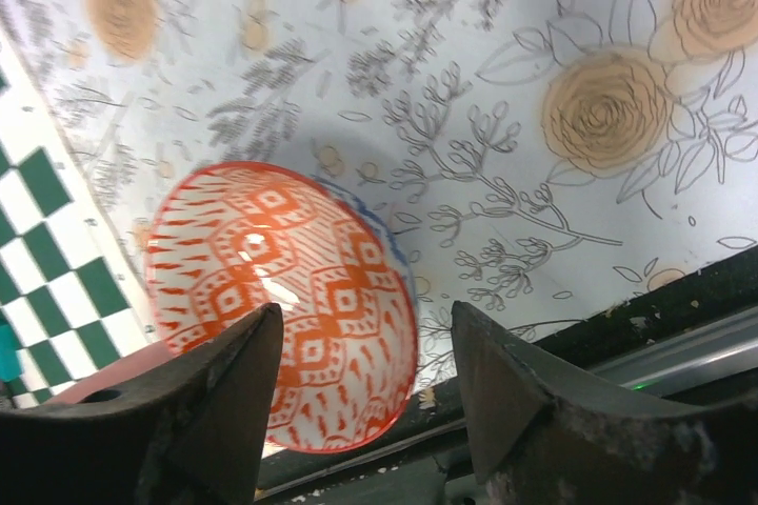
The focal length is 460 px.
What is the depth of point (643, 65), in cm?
14.4
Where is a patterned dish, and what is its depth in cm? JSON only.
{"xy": [260, 241], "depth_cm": 20.9}
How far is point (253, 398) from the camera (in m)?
0.12
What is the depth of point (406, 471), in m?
0.24
